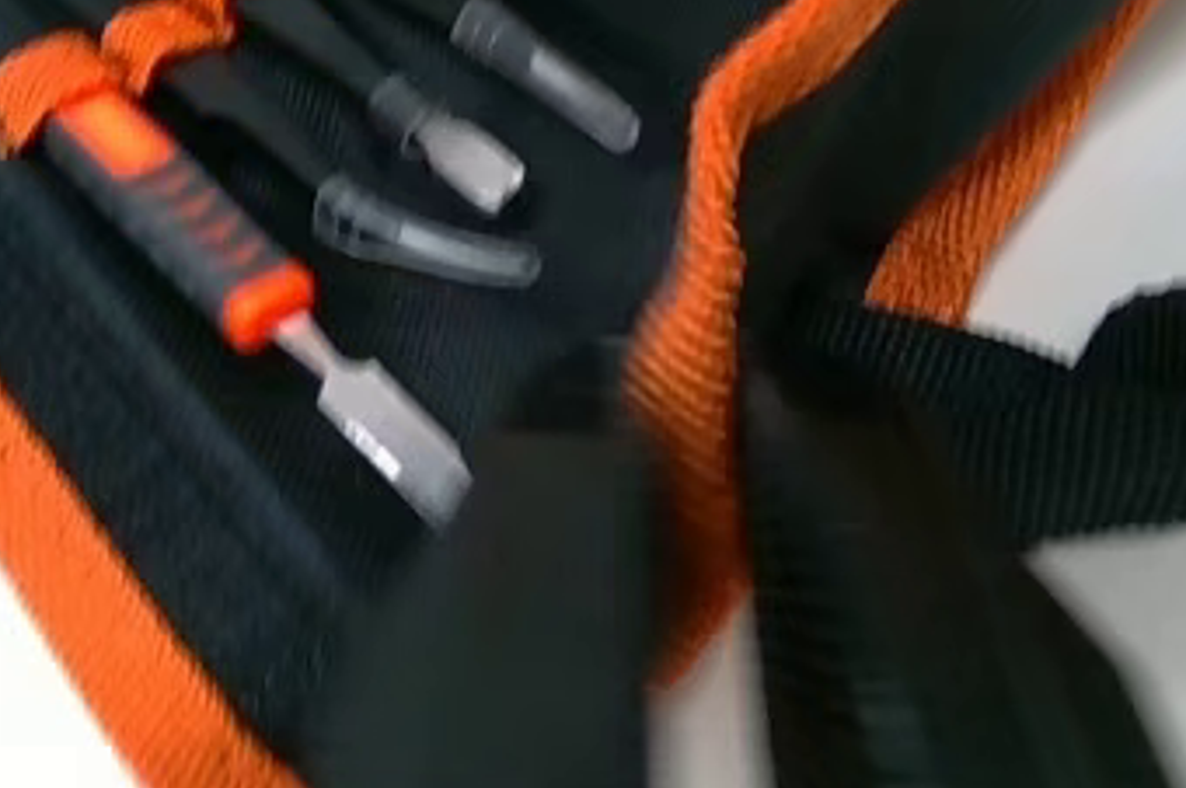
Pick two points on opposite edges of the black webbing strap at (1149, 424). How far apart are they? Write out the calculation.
True size: about 1.7 cm
Edge pixels: (1139, 293), (1157, 523)
Apparent size = sqrt((1157 - 1139)^2 + (523 - 293)^2) = 231 px
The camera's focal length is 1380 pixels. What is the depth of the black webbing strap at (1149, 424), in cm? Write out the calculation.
Depth = focal length * true size / apparent size = 1380 * 1.7 / 231 = 10.2 cm
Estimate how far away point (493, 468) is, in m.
0.075
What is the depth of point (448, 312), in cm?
14.4
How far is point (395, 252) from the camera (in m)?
0.148
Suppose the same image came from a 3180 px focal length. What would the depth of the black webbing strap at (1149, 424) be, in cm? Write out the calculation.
Depth = focal length * true size / apparent size = 3180 * 1.7 / 231 = 23.4 cm
